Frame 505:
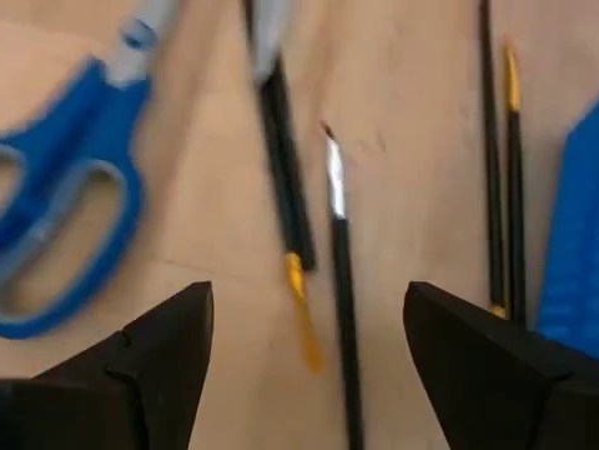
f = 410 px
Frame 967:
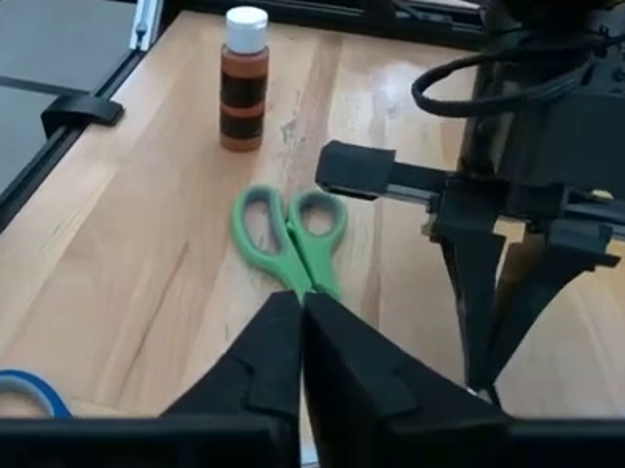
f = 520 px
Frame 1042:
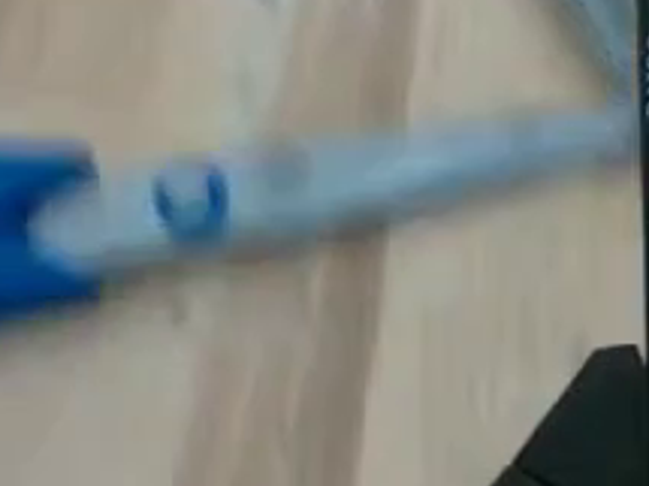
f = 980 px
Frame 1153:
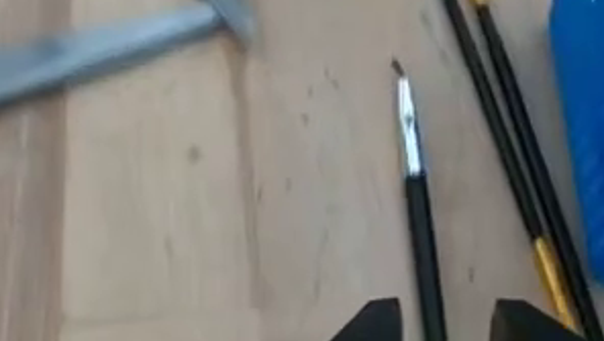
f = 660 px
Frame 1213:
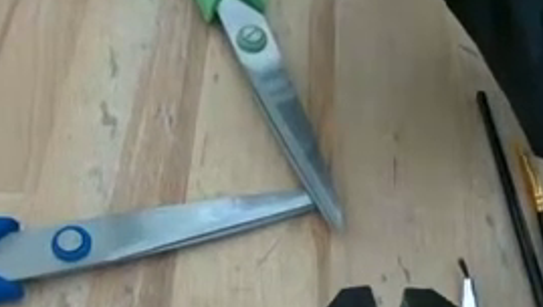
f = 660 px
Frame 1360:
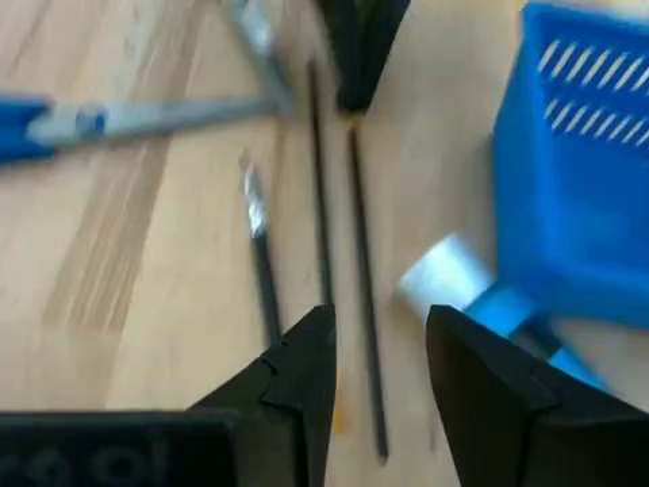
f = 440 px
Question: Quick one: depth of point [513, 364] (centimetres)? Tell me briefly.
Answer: I'd estimate 7.1 cm.

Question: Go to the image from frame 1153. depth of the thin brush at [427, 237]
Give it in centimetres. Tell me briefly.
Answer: The camera is 16.9 cm from the thin brush at [427, 237].

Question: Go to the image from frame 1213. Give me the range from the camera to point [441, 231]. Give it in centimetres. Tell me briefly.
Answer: Roughly 20.9 cm from the viewpoint.

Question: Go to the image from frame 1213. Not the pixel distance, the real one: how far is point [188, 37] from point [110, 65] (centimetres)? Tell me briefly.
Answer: Best guess: 3.0 cm.

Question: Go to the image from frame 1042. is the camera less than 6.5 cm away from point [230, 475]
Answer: No

